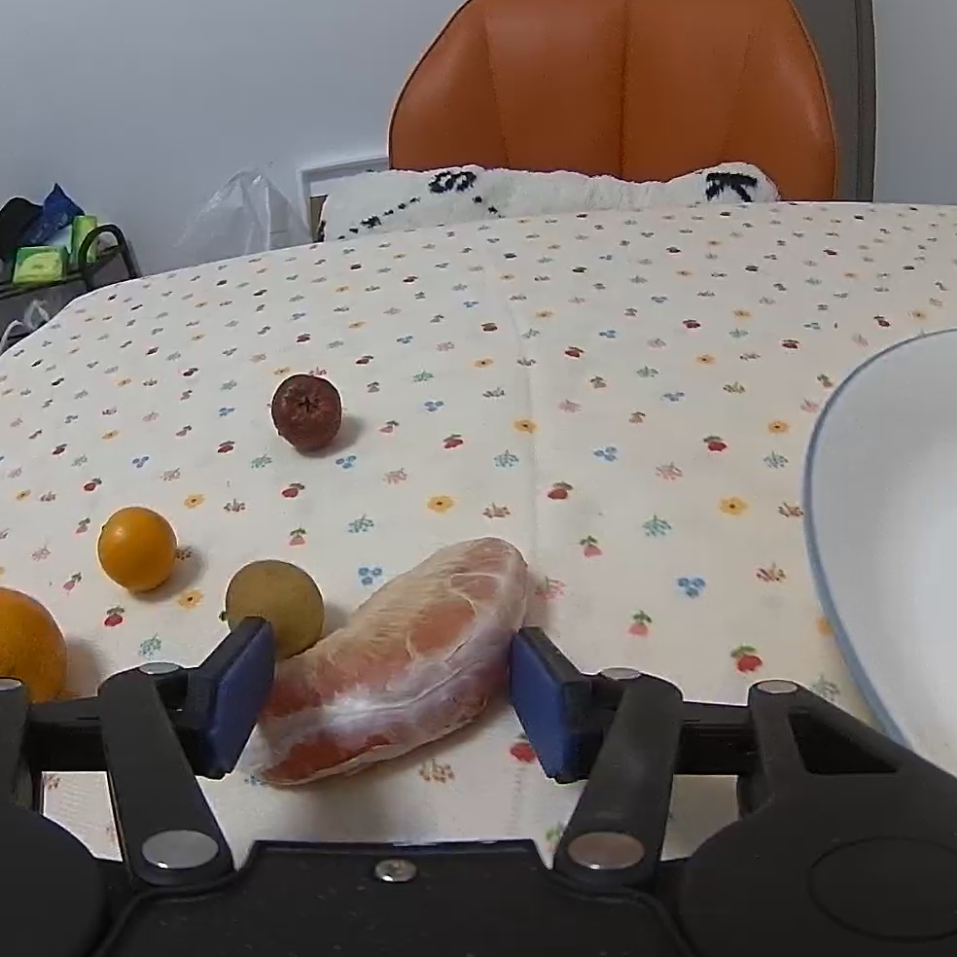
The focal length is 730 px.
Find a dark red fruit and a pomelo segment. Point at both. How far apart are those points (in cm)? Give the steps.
Dark red fruit: pixel (308, 409), depth ≈ 24.7 cm
Pomelo segment: pixel (399, 667), depth ≈ 12.9 cm
Difference in the image plane ≈ 6.4 cm
Depth difference = 24.7 − 12.9 = 11.8 cm
Total distance = √(difference in the image plane² + depth difference²) = √(6.4² + 11.8²) = 13.4 cm
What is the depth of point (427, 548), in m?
0.20
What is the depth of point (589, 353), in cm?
27.6
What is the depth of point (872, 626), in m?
0.12
